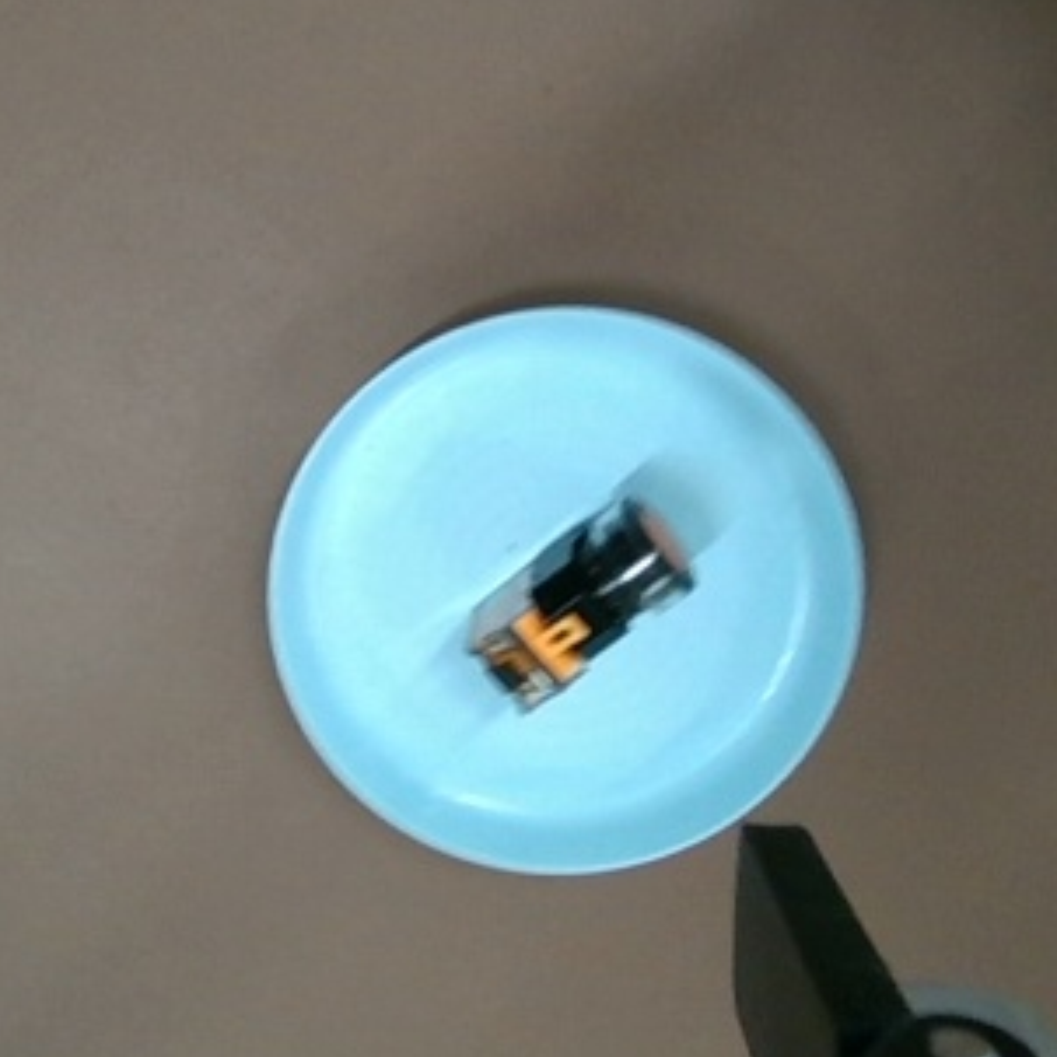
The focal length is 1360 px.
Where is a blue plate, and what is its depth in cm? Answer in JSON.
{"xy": [519, 421], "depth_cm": 42.9}
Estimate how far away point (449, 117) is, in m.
0.419
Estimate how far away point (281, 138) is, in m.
0.421
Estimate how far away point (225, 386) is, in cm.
43.5
